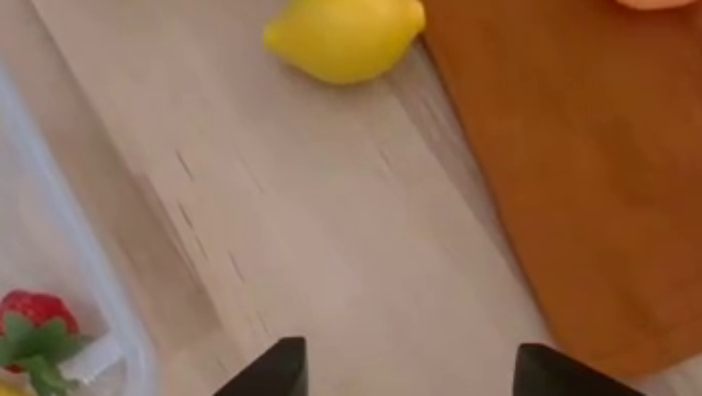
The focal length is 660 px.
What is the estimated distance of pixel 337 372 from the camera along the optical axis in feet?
0.856

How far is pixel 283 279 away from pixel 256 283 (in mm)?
11

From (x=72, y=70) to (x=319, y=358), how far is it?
166 millimetres

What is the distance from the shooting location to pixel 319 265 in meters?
0.271

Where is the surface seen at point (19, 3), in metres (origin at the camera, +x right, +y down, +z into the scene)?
(-0.149, -0.087, 0.300)

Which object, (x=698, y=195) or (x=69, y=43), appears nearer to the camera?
(x=698, y=195)

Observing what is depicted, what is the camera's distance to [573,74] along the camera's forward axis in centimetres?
28.1

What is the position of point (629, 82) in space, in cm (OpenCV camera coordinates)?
(11.5, -4.7, 27.9)

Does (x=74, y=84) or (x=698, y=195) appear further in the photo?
(x=74, y=84)

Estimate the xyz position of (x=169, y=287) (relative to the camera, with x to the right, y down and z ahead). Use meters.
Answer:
(-0.075, 0.037, 0.270)

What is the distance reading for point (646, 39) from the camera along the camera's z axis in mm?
282

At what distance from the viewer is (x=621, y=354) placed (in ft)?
0.839

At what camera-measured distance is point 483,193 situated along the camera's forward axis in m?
0.276

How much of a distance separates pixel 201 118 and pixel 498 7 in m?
0.135

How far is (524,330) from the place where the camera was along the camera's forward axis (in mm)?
263

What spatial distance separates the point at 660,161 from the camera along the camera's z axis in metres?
0.272

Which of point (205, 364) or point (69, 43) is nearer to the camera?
point (205, 364)

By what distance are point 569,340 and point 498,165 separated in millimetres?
76

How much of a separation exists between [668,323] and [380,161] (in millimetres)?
132

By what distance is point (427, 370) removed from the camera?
260 millimetres

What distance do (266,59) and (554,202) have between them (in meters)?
0.136
